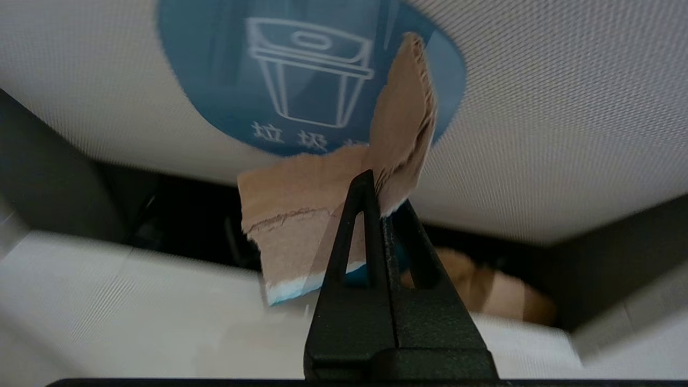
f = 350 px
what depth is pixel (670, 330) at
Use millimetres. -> approx. 140 millimetres
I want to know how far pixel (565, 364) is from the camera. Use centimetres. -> approx. 16.9 centimetres
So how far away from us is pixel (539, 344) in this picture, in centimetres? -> approx. 17.4 centimetres
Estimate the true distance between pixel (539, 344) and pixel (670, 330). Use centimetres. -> approx. 5.2 centimetres
